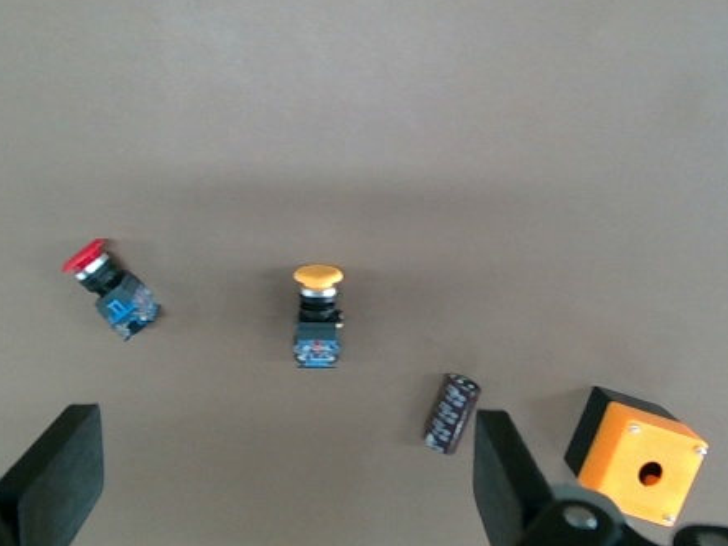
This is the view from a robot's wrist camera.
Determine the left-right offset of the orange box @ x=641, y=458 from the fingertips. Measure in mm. My estimate is 256 mm right.
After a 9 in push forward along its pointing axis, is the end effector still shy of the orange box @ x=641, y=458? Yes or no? yes
